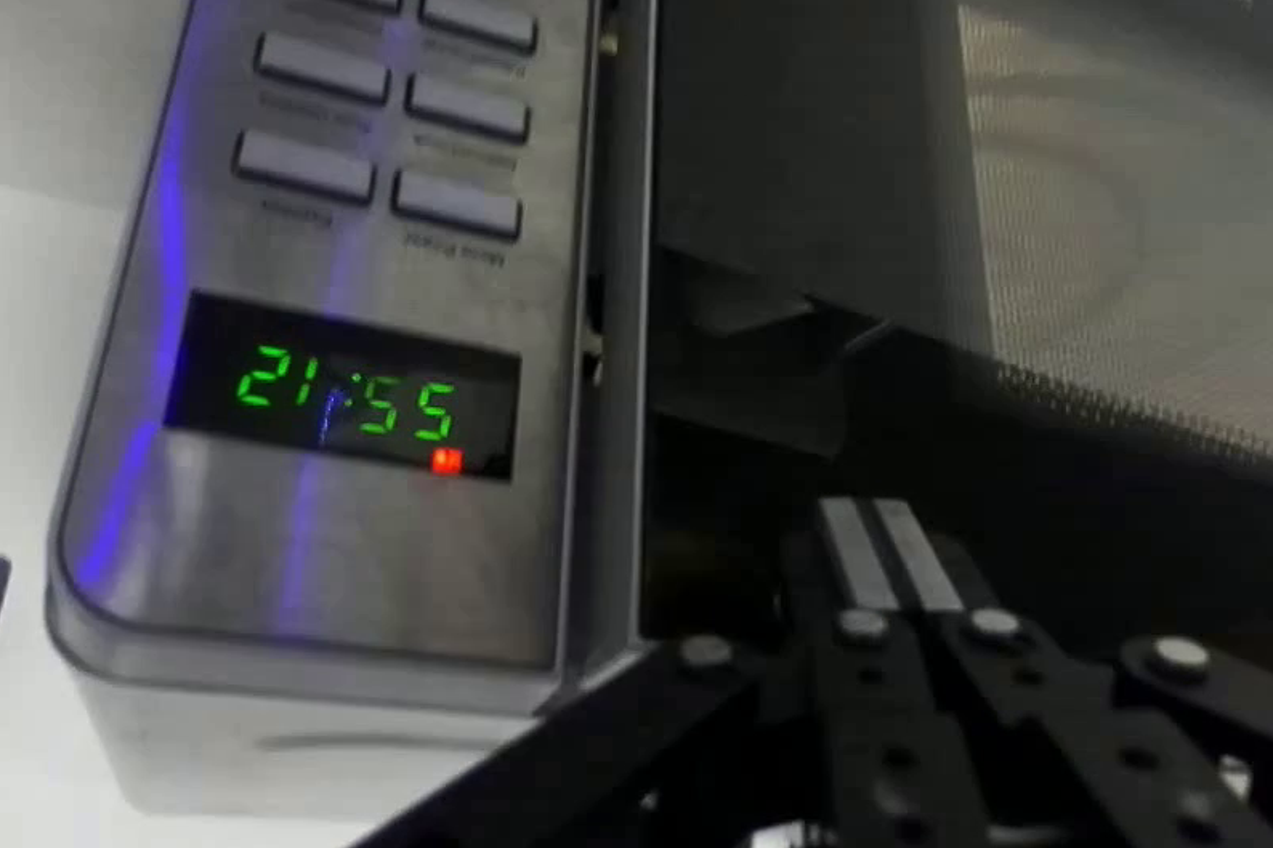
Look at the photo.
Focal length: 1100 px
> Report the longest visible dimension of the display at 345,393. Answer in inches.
My estimate is 2.1 inches.
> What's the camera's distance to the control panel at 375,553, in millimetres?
Roughly 173 millimetres.
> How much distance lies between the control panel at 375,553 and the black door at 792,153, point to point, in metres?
Roughly 0.108 metres.
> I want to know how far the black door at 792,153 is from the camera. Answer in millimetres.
Looks like 210 millimetres.
